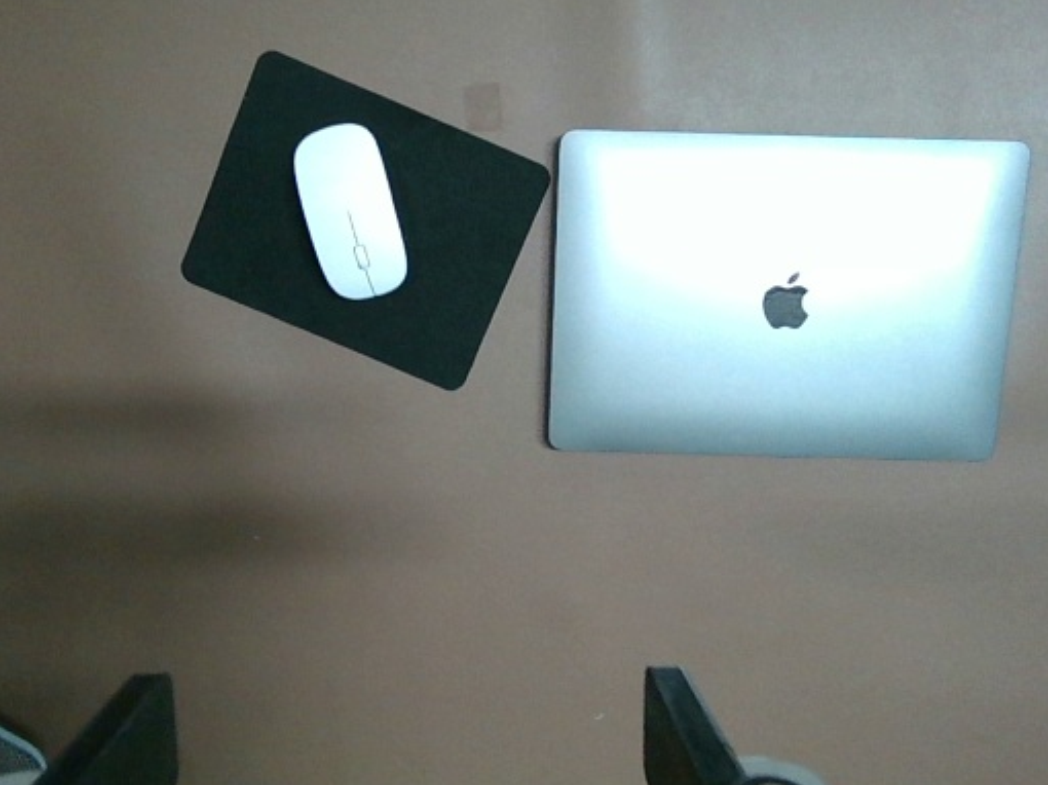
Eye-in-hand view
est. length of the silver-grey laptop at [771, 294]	30 cm
